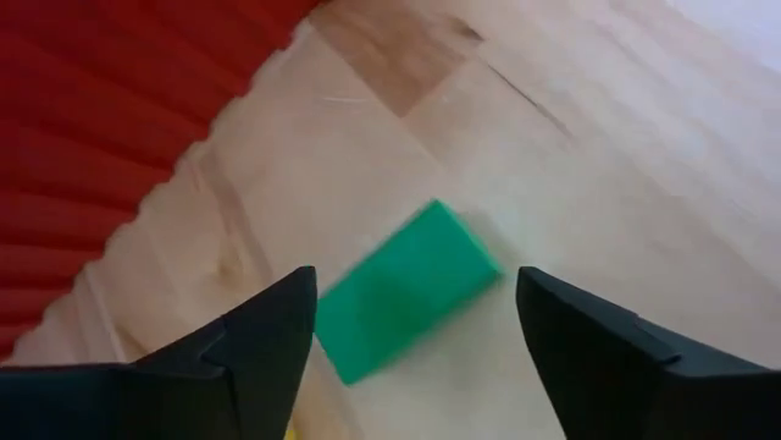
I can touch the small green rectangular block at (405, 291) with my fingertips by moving 0.5cm to the left, 1.0cm down and 1.5cm forward.
